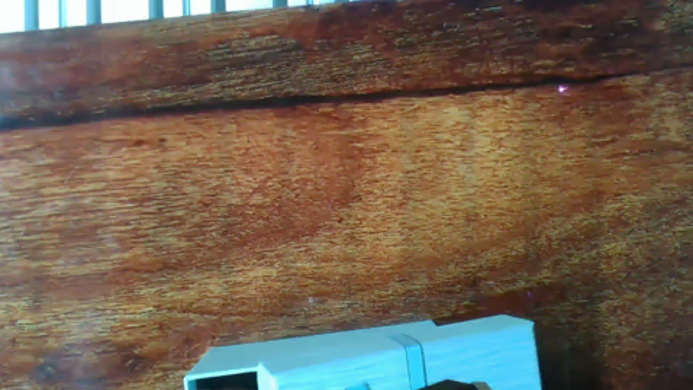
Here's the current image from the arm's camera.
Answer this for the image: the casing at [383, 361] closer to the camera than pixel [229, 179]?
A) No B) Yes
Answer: B
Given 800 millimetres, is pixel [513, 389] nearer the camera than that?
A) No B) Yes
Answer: B
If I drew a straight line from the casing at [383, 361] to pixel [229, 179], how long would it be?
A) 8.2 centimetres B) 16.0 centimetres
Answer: B
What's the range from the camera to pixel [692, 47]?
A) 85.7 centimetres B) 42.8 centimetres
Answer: B
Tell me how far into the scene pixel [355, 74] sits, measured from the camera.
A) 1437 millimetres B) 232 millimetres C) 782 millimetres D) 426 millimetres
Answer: D
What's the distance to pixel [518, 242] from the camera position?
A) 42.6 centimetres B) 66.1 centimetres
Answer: A
